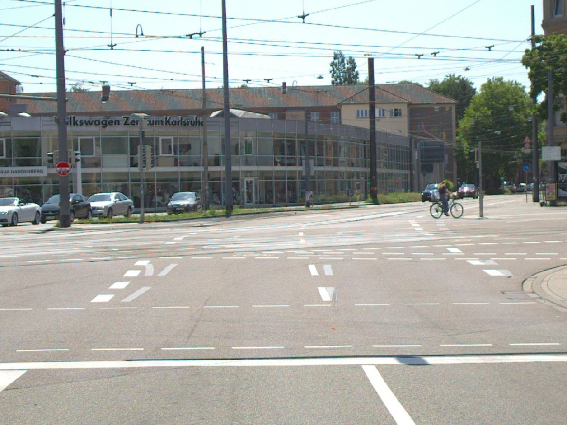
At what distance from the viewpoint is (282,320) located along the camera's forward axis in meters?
19.0

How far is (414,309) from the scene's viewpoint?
2072cm

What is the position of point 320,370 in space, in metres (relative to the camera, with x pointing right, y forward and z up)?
(0.33, 13.61, -1.38)

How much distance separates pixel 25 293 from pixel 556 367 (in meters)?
12.2

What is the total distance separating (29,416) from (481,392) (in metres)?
3.64

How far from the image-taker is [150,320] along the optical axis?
742 inches

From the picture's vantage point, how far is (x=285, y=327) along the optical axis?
58.4ft

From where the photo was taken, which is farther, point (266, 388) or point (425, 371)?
point (425, 371)

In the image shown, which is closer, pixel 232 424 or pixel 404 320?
pixel 232 424

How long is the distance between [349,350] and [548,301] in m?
7.60

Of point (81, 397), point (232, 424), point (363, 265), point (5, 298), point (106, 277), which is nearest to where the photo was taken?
point (232, 424)

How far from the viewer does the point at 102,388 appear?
1239cm

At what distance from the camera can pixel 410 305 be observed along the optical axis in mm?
21388

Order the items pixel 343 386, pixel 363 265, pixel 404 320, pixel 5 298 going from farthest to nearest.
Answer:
pixel 363 265 > pixel 5 298 > pixel 404 320 > pixel 343 386

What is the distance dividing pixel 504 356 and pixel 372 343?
63.0 inches

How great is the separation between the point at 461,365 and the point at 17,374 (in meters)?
3.95

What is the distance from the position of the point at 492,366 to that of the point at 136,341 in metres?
4.01

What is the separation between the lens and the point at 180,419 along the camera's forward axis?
10.6 m

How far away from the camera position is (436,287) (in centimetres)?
2542

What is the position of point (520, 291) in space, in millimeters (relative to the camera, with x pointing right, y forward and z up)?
(3742, 24495, -1250)

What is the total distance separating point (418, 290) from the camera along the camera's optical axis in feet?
80.7

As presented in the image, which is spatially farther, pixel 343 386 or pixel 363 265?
pixel 363 265

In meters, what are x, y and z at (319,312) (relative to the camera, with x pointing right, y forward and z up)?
(0.47, 20.11, -1.30)
